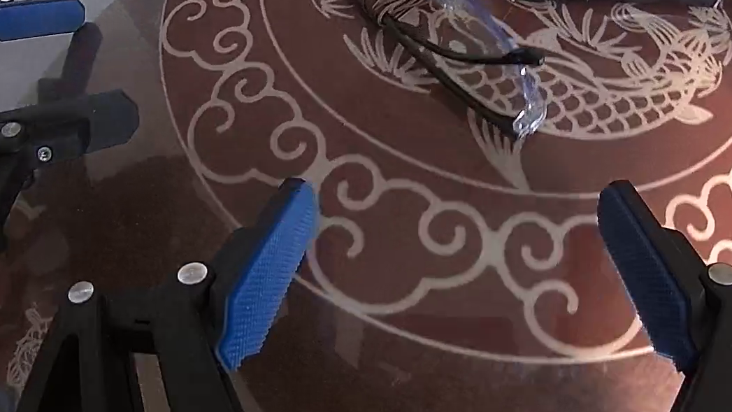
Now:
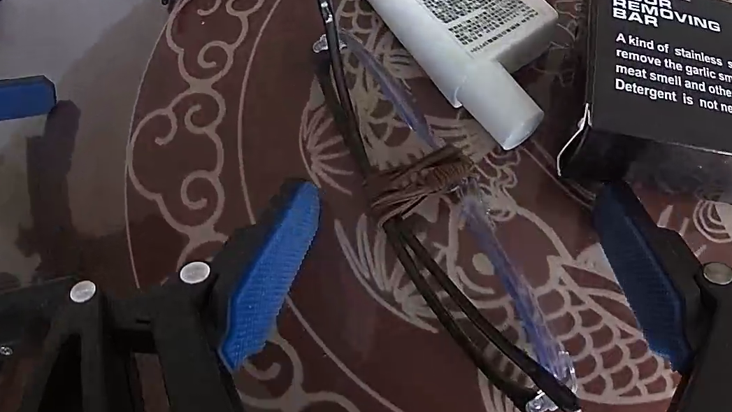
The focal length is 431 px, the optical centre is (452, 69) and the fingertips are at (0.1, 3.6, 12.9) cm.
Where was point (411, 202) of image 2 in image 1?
[399, 5]
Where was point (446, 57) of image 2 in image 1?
out of view
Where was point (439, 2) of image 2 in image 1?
out of view
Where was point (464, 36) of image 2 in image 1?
out of view
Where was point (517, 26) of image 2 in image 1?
out of view
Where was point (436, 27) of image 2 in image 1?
out of view
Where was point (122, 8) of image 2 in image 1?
out of view
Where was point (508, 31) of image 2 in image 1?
out of view
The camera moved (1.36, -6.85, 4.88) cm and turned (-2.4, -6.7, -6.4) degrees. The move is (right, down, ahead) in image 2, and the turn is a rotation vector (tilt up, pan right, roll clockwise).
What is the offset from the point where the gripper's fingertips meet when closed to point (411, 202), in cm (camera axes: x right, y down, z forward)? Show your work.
In image 1: (399, 5)
Lens distortion: small
Without the rotation = (399, 5) rotated by (2.4, 6.7, 6.4) degrees = (458, -16)
Shift in y = -16 − 202 = -218 px
Pixels from centre = -16 − 69 = -85 px
Depth = (focal length × move down − pixels from centre × move ahead) ÷ shift = (431 × (-6.85) − (-85) × 4.88) ÷ (-218) = (-2952.35 − (-414.8)) ÷ (-218) = -2537.55 ÷ (-218) = 11.6 cm
Right of the camera = (x − centre x) × depth ÷ focal length = (411 − 452) × 11.6 ÷ 431 = -1.1 cm
Down from the camera = (y − centre y) × depth ÷ focal length = (202 − 69) × 11.6 ÷ 431 = 3.6 cm
From the fingertips = (right, down, depth) − fingertips = (-1.1, 3.6, 11.6) − (0.1, 3.6, 12.9) = (-1.2, 0.0, -1.3) cm
Between the fingers? yes
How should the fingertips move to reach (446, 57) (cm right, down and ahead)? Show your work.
In image 1: out of view, so can't triangulate
Estimated depth ≈ 13.5 cm
Right of the camera = (x − centre x) × depth ÷ focal length = (446 − 452) × 13.5 ÷ 431 = -0.2 cm
Down from the camera = (y − centre y) × depth ÷ focal length = (57 − 69) × 13.5 ÷ 431 = -0.4 cm
From the fingertips = (right, down, depth) − fingertips = (-0.2, -0.4, 13.5) − (0.1, 3.6, 12.9) = (-0.3, -4.0, 0.6) cm
Between the fingers? no
